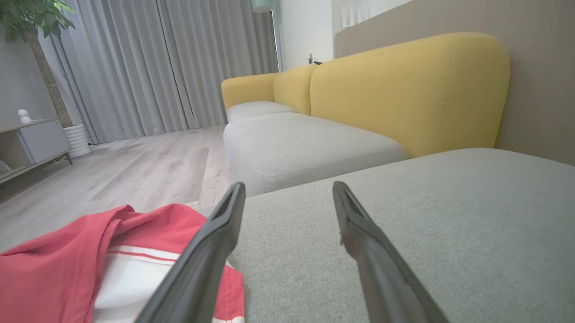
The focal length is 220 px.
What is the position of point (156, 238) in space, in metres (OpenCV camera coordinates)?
(-0.144, 0.074, 0.239)

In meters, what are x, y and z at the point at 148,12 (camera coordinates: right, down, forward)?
(-1.839, -2.112, 2.794)

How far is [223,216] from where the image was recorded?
0.271 feet

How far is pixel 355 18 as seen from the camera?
65.62 inches

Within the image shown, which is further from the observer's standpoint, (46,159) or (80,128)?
(80,128)

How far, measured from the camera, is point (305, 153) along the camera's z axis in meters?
0.692

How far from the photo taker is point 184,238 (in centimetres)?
24.3

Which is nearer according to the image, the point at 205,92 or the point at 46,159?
the point at 46,159

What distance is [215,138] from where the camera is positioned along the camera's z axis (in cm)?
261.0

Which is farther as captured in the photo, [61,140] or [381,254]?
[61,140]

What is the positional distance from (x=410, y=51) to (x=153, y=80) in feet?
11.191

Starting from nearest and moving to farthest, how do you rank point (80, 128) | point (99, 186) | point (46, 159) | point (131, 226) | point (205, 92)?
point (131, 226) → point (99, 186) → point (46, 159) → point (80, 128) → point (205, 92)

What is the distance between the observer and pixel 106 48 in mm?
2797

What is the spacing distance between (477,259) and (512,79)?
83.4 centimetres

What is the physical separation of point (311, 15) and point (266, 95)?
99.9cm

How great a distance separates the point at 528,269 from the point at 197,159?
199.2cm

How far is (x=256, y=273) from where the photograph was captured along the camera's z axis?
0.795 feet

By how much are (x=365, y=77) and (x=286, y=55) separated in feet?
7.544

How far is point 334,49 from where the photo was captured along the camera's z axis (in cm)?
176.9

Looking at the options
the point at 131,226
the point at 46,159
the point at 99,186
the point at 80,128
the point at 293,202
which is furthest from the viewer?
the point at 80,128

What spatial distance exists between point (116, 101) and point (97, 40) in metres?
0.794

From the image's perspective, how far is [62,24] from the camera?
84.06 inches

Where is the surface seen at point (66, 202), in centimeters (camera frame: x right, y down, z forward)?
(-142.4, 20.3, 135.0)
